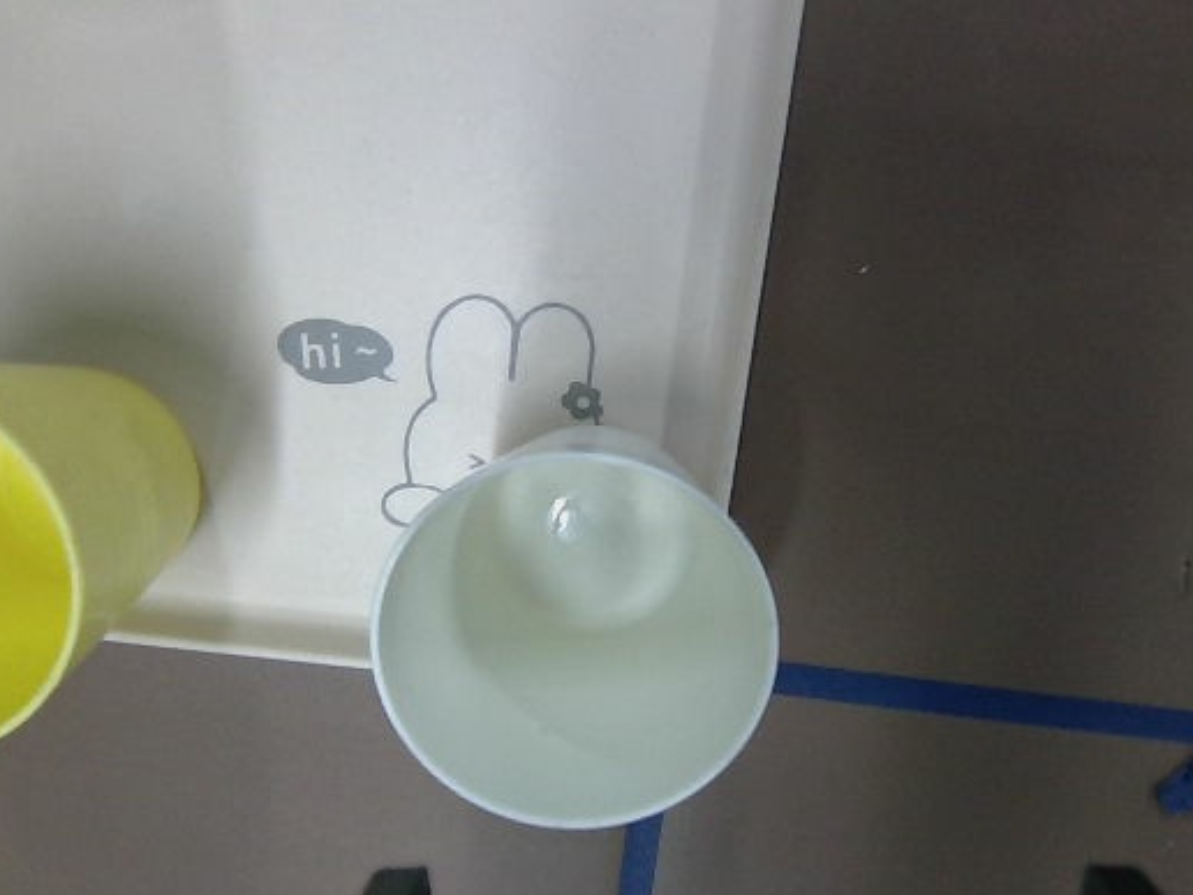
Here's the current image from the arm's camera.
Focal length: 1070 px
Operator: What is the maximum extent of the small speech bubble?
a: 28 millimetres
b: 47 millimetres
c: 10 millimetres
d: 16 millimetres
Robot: a
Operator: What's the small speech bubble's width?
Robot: 16 millimetres
